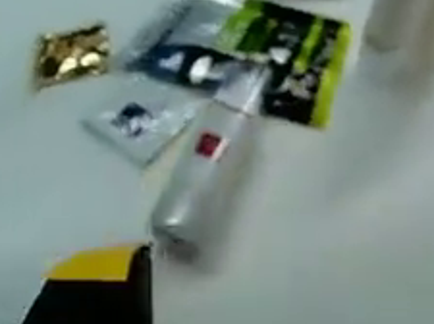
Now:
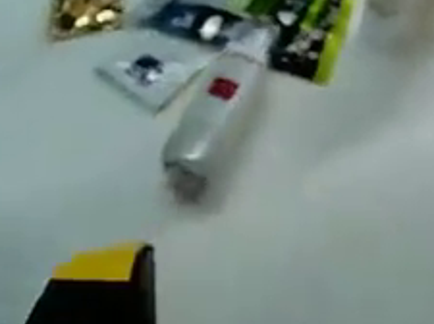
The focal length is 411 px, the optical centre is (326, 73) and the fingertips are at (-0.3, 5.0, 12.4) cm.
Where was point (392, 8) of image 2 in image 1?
[391, 43]
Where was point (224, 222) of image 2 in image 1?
[223, 285]
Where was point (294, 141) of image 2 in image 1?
[291, 193]
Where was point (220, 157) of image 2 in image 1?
[210, 219]
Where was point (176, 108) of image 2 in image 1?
[164, 165]
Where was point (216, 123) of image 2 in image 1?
[202, 185]
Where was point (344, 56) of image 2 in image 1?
[341, 96]
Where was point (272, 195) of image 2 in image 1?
[270, 255]
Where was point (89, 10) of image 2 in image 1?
[74, 53]
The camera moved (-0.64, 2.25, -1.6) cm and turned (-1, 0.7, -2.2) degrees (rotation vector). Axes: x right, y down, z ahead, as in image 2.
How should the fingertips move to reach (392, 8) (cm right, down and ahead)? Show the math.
In image 1: (391, 43)
Lens distortion: small
Without the rotation = (391, 43) rotated by (1, -0.7, 2.2) degrees = (387, 38)
Parallax in y = 38 - 8 = 30 px
Pixels from centre = 38 - 73 = -35 px
Depth = (focal length * move down - pixels from centre * move ahead) / parallax = (411 * 2.25 - (-35) * (-1.6)) / 30 = (924.75 - 56) / 30 = 868.75 / 30 = 29.0 cm
Right of the camera = (x - centre x) * depth / focal length = (392 - 326) * 29.0 / 411 = 4.7 cm
Down from the camera = (y - centre y) * depth / focal length = (8 - 73) * 29.0 / 411 = -4.6 cm
From the fingertips = (right, down, depth) - fingertips = (4.7, -4.6, 29.0) - (-0.3, 5.0, 12.4) = (5.0, -9.6, 16.6) cm
Is that point where the fingertips would close? no
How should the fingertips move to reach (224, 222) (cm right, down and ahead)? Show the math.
In image 1: (223, 285)
Lens distortion: too large to triangulate
Estimated depth ~ 19.2 cm
Right of the camera ~ -5.1 cm
Down from the camera ~ 7.5 cm
From the fingertips = (right, down, depth) - fingertips = (-5.1, 7.5, 19.2) - (-0.3, 5.0, 12.4) = (-4.8, 2.5, 6.8) cm
Is that point where the fingertips would close? no
